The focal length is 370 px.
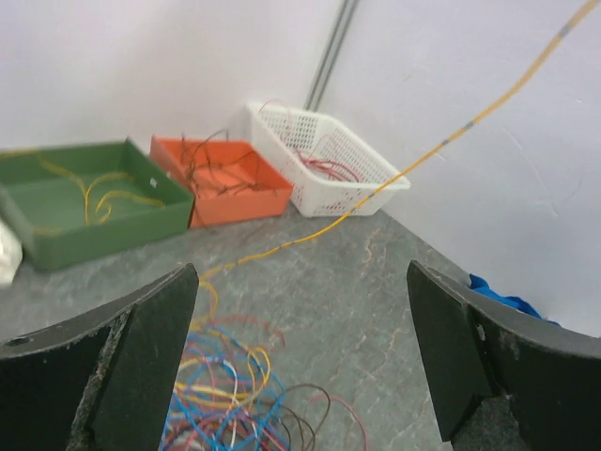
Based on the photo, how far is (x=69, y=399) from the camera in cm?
6.9

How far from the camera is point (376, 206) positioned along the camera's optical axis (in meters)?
0.782

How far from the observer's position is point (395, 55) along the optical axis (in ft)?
2.686

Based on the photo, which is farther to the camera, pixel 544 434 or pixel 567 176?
pixel 567 176

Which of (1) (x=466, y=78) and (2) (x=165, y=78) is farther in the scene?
(1) (x=466, y=78)

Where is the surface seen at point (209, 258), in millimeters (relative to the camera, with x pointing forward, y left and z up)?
(535, 139, -46)

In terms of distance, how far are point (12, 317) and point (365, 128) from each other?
774 mm

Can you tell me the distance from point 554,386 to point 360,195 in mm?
652

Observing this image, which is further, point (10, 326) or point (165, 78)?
point (165, 78)

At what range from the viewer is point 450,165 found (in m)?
0.789

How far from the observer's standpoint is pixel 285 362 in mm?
438

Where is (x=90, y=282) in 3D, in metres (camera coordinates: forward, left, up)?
(0.432, 0.255, -0.065)

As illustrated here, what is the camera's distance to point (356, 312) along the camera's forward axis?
21.66 inches

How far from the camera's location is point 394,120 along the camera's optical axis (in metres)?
0.854

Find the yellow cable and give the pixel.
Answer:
(376, 193)

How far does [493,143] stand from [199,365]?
66.7 centimetres

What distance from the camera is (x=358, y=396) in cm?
43.4

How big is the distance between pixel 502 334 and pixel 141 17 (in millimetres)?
686
